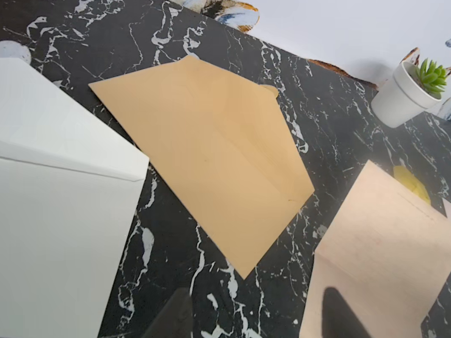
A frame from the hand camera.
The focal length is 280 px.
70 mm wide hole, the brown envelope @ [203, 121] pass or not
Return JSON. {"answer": false}
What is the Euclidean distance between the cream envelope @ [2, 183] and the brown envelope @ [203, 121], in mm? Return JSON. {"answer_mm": 168}
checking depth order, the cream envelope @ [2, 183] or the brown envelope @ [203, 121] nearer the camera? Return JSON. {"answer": "cream envelope"}
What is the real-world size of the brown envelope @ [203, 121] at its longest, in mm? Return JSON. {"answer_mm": 214}
